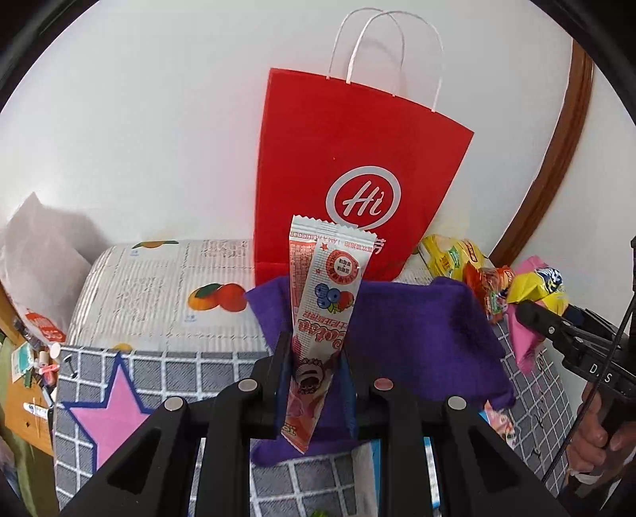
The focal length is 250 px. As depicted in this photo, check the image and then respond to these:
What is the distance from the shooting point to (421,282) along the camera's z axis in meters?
0.416

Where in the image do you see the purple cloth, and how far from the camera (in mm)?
(417, 342), 316 mm

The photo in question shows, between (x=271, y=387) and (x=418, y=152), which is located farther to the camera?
(x=418, y=152)

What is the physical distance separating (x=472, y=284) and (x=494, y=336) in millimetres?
110

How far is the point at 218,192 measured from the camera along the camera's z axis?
331 mm

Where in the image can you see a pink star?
[111,418]

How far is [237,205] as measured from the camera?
35.5 cm

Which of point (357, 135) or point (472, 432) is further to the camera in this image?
point (357, 135)

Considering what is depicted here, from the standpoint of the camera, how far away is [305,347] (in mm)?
98

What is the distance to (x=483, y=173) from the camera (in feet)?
1.278

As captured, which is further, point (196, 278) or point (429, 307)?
point (429, 307)

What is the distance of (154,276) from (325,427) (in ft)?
1.013

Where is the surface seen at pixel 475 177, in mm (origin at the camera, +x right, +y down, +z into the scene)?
(336, -206, 396)

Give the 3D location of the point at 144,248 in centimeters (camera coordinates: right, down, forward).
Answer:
(-28.2, -4.6, 33.7)

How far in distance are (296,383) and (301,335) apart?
2.6 cm

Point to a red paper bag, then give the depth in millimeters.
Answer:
(350,179), 226 millimeters

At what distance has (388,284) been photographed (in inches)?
13.41

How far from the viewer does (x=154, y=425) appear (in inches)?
1.97

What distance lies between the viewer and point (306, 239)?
9.4 centimetres

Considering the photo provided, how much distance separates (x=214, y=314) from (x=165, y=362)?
0.300 ft
